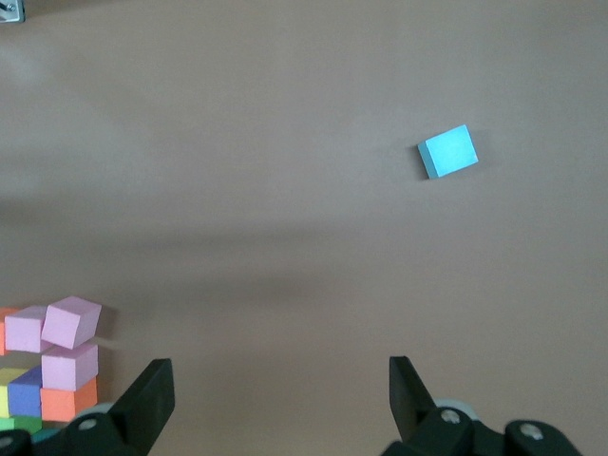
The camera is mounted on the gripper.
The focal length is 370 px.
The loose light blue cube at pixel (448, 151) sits 21.2in from the camera.
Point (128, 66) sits 24.4in from the camera.
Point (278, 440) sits 26.6in from the camera.
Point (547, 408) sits 24.6in from the camera.
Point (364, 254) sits 24.5in from the camera.
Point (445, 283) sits 24.3in from the camera.
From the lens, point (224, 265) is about 25.4in away.
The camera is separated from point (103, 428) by 4.0in.
